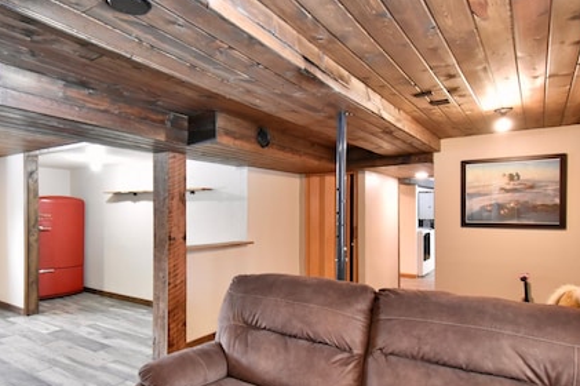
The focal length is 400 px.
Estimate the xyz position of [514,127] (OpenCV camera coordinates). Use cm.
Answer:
(214, -61, 428)

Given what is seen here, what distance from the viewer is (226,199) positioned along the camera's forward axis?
16.2 ft

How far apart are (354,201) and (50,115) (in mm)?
4072

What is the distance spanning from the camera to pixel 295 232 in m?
5.60

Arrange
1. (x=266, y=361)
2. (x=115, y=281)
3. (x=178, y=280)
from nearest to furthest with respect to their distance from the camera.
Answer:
(x=266, y=361) → (x=178, y=280) → (x=115, y=281)

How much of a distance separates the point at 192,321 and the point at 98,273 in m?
3.05

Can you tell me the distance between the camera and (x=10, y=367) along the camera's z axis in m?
3.14

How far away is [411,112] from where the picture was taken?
140 inches

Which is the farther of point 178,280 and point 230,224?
point 230,224

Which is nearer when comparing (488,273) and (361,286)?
(361,286)

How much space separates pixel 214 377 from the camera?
205 cm

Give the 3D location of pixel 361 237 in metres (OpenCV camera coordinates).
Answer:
(0.93, 0.62, 5.52)

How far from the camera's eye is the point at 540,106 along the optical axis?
351 centimetres

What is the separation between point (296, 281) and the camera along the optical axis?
2.29 metres

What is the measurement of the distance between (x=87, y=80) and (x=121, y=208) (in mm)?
3999

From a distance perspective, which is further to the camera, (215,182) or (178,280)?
(215,182)

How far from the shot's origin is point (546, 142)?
14.1ft

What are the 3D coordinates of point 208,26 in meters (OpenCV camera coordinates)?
(-0.31, -0.62, 1.53)

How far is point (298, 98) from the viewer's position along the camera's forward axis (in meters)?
2.53

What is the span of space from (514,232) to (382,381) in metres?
3.15

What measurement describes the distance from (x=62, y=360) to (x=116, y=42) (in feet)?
10.1

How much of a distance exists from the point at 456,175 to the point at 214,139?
2.85m

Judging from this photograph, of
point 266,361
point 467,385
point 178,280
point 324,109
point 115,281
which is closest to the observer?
point 467,385
